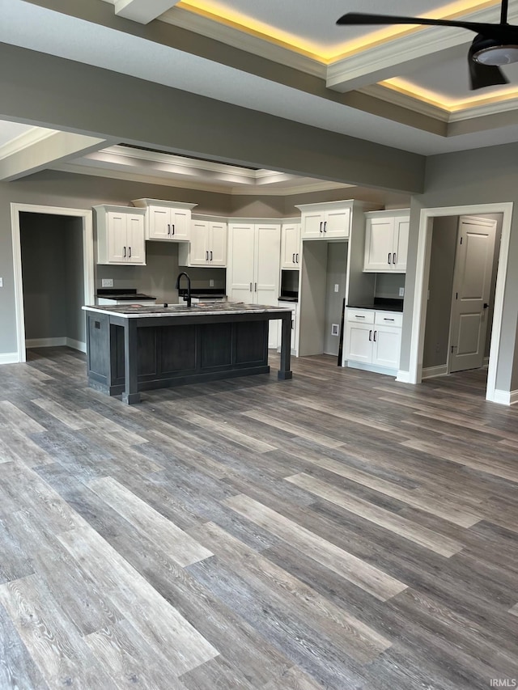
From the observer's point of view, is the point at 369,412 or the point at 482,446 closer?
the point at 482,446

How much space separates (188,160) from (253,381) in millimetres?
3586

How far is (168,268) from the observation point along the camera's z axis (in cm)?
837

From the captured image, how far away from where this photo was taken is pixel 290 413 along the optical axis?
16.1ft

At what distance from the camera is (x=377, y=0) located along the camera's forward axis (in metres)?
3.01

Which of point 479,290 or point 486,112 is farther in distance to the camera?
point 479,290

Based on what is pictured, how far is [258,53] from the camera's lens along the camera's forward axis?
3.50m

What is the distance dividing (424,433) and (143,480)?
2.49 m

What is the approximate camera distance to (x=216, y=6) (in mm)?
3186

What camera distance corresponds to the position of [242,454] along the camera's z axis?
12.5 ft

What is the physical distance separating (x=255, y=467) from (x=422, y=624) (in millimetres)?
1681

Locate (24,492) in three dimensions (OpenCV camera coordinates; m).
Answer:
(-1.44, 0.90, 3.09)

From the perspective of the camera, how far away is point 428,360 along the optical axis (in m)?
6.66

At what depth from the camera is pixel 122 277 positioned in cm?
793

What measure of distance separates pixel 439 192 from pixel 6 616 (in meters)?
5.80

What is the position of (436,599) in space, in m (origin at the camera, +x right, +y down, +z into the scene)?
(0.78, 1.12, 2.21)

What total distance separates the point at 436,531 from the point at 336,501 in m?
0.60

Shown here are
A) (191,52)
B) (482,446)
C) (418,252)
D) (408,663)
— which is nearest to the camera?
(408,663)

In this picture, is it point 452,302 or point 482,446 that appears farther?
point 452,302

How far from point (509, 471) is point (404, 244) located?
387cm

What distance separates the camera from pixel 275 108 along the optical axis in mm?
4254

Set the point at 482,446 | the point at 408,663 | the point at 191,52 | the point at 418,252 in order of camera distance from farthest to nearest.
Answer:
the point at 418,252 → the point at 482,446 → the point at 191,52 → the point at 408,663

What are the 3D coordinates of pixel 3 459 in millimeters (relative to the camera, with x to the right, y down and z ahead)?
(-1811, 815, 3574)
